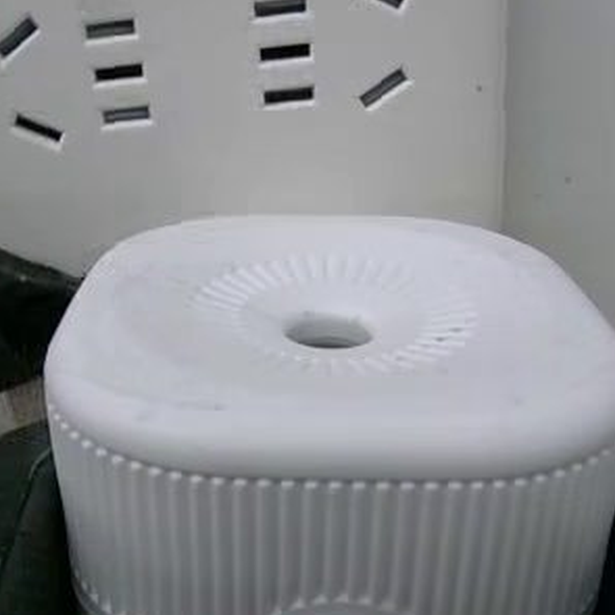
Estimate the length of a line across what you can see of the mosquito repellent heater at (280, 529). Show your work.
Actual size ≈ 4.9 cm
Edge pixels: (67, 529), (611, 529)
Size in pixels = 611 − 67 = 544 px
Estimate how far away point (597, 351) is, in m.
0.074
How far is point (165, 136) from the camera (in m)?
0.116
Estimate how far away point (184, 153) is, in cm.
11.7
